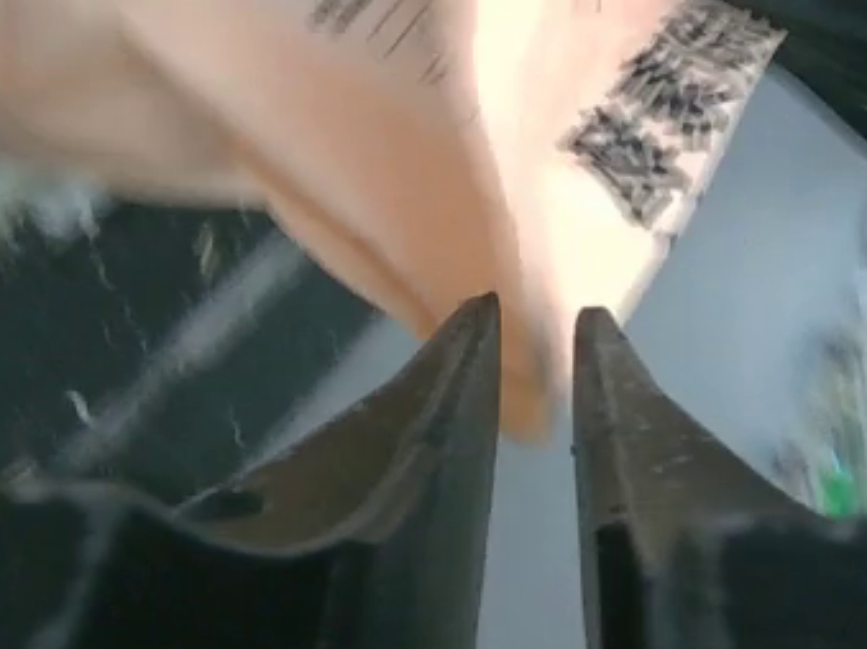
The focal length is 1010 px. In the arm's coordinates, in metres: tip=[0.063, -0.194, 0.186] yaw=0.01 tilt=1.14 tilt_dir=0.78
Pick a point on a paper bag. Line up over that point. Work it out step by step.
Paper bag: at (328, 54)
Going straight down, the gripper lands at: (400, 292)
Error right in the picture ≈ 0.003 m
Error up in the picture ≈ 0.038 m
Picture right, in the arm's axes = (cos(yaw), sin(yaw)) = (cos(0.01), sin(0.01)) = (1.000, 0.010)
Picture up, in the arm's axes = (-sin(yaw), cos(yaw)) = (-0.010, 1.000)
Move = error right · picture right + error up · picture up = 0.003 · (1.000, 0.010) + 0.038 · (-0.010, 1.000) = (0.003, 0.038) m
Goal = tip + move = (0.063, -0.194) + (0.003, 0.038) = (0.066, -0.156) m
Length of the move = √(0.003² + 0.038²) = 0.038 m
Lined up before the move (within 0.02 m)? 0.038 ≥ 0.02, so no
